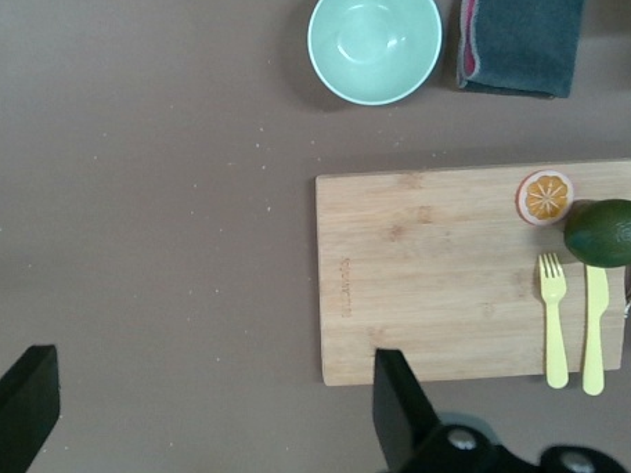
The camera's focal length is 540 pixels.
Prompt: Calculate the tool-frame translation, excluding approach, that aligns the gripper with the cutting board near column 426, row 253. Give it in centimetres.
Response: 19.2 right, 7.6 down

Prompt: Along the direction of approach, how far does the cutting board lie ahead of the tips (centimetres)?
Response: 38.5

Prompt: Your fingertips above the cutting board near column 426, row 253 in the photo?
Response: no

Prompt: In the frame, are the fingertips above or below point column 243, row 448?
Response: above

